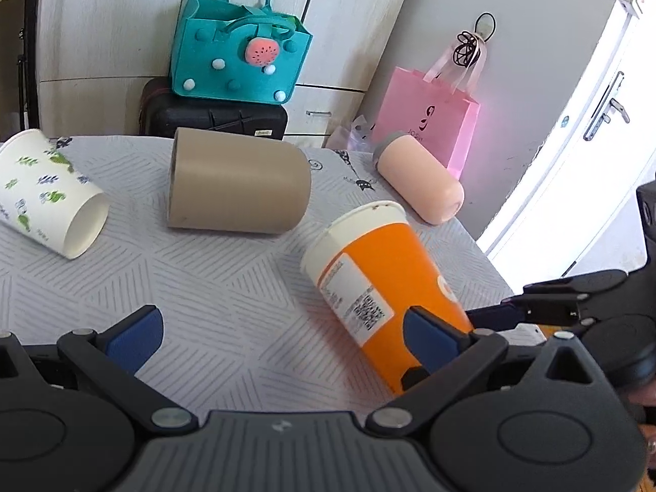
Query: i want the white leaf-print paper cup at pixel (43, 192) where the teal bag at pixel (240, 51) is. how far left/right, up/down and forward/back in camera terms? (in metres) Positive means right and down and forward. Answer in JSON.
Result: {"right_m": 0.069, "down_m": -0.350, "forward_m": 0.550}
Query: Seen from the camera, does the peach bottle appear closer or farther than the pink bag at pixel (426, 122)? Answer in JSON.
Result: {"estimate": "closer"}
Query: Picture-wise, does getting the teal bag at pixel (240, 51) to the peach bottle require moving it down or up? Answer in JSON.
Result: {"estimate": "down"}
Query: Is the tan cylinder cup at pixel (235, 187) narrow enough for gripper fingers that max out at 0.1 m? Answer in JSON.
Result: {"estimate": true}
